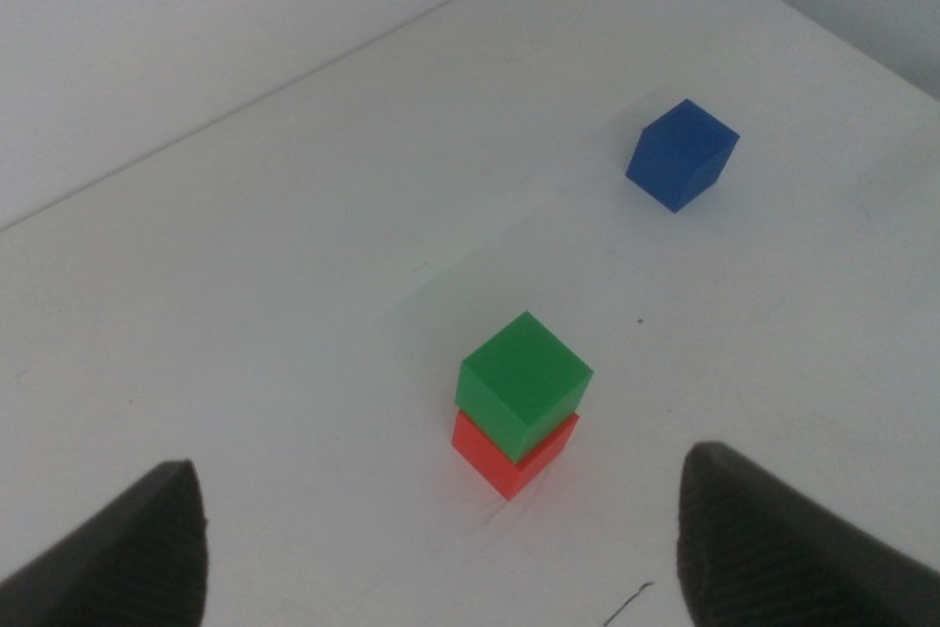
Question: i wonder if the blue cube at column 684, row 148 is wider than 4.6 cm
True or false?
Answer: True

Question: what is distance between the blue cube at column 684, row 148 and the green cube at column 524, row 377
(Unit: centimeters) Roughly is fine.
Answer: 27 cm

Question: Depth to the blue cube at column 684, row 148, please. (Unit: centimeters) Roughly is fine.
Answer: 57 cm

